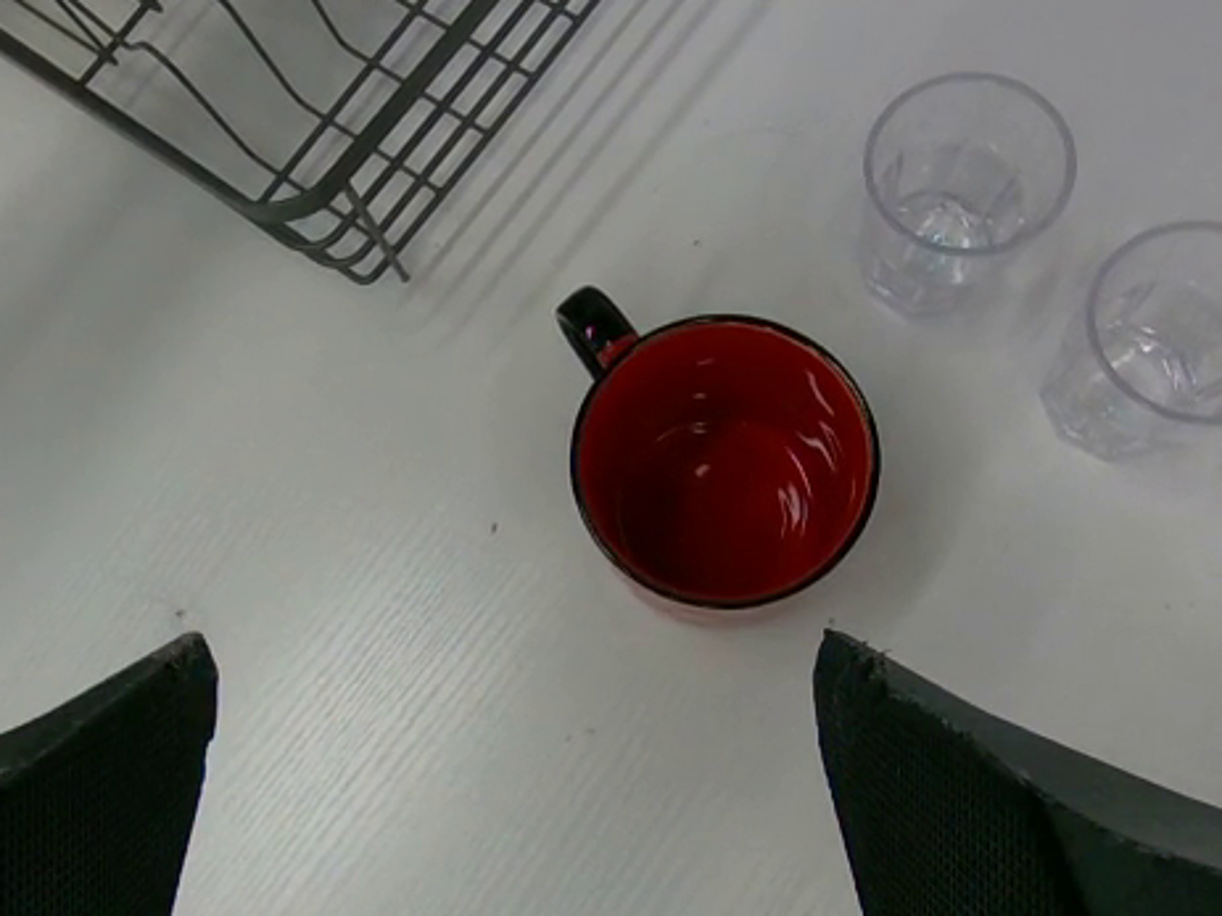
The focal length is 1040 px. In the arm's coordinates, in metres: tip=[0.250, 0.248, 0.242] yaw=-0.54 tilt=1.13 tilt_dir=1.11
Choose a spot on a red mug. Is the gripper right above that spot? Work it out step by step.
Red mug: at (727, 463)
Going straight down, the gripper lands at: (621, 735)
Error right in the picture ≈ 0.042 m
Error up in the picture ≈ 0.097 m
Picture right, in the arm's axes = (cos(yaw), sin(yaw)) = (cos(-0.54), sin(-0.54)) = (0.858, -0.514)
Picture up, in the arm's axes = (-sin(yaw), cos(yaw)) = (0.514, 0.858)
Move = error right × picture right + error up × picture up = 0.042 × (0.858, -0.514) + 0.097 × (0.514, 0.858) = (0.086, 0.062) m
Target = tip + move = (0.250, 0.248) + (0.086, 0.062) = (0.336, 0.310) m
Length of the move = √(0.086² + 0.062²) = 0.106 m
Lined up (within 0.02 m)? 0.106 ≥ 0.02, so no
